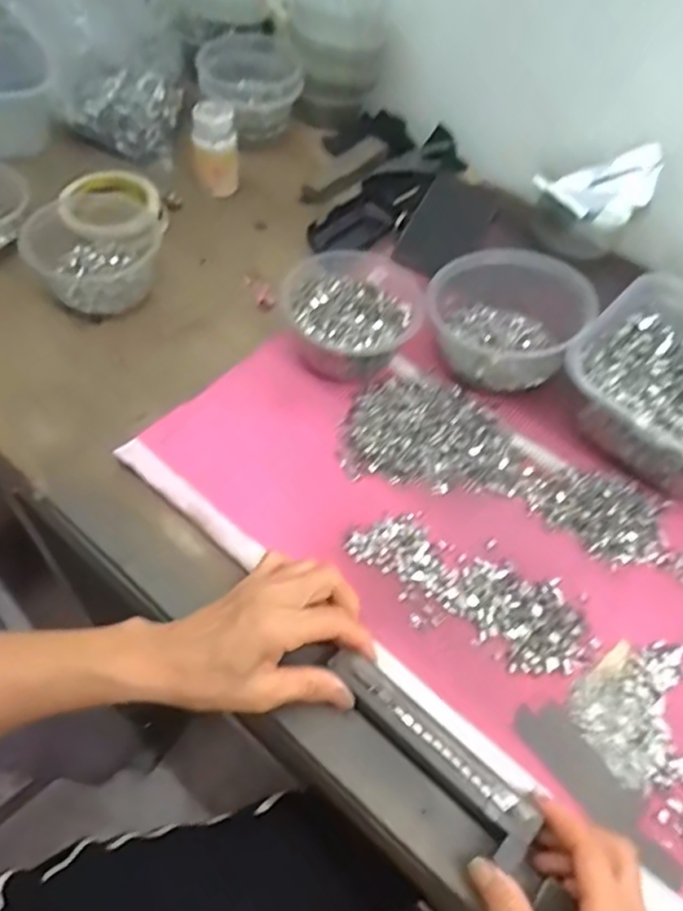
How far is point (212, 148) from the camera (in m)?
0.661
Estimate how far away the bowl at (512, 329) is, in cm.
56.8
